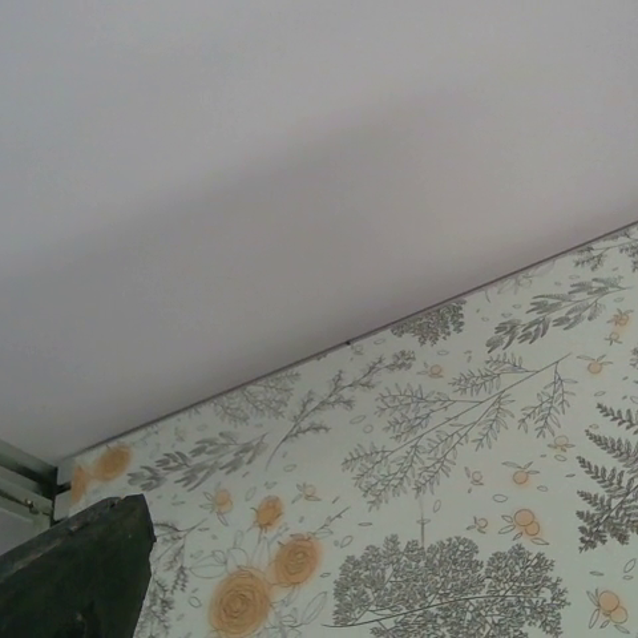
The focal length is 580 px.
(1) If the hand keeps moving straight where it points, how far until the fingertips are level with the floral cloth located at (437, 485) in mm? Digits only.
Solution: 207
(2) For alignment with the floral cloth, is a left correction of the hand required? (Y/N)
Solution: N
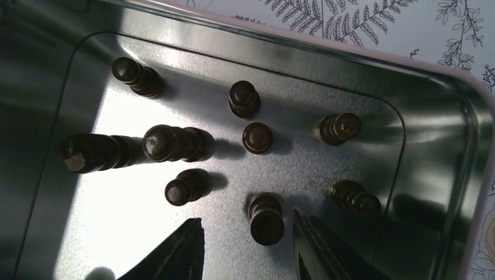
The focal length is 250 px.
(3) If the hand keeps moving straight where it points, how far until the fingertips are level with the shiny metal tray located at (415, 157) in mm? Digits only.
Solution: 34
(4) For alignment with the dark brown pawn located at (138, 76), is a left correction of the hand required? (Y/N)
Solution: Y
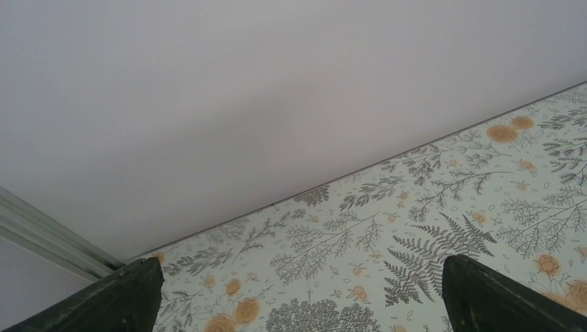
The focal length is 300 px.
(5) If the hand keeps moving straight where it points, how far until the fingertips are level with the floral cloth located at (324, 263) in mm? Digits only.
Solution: 229
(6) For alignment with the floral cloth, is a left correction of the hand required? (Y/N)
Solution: N
